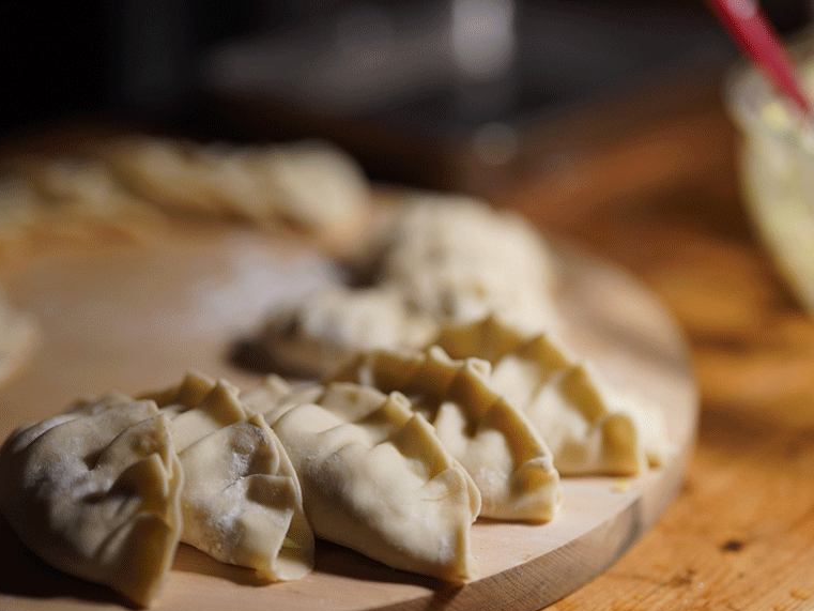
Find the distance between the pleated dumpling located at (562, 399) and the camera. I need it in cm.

50.3

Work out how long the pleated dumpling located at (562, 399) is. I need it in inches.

3.3

